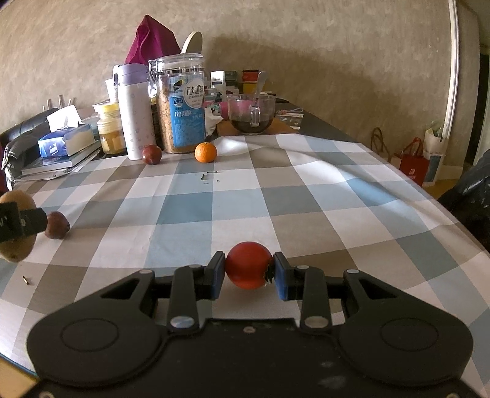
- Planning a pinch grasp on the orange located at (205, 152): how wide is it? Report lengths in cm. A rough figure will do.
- Something like 4 cm.
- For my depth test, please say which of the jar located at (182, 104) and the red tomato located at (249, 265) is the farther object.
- the jar
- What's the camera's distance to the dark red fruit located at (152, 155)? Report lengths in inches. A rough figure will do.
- It's roughly 14 in from the lens.
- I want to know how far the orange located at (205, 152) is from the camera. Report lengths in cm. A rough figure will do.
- It's roughly 37 cm from the lens.
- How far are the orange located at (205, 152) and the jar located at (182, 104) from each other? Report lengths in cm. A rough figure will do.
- Around 10 cm, point to point.
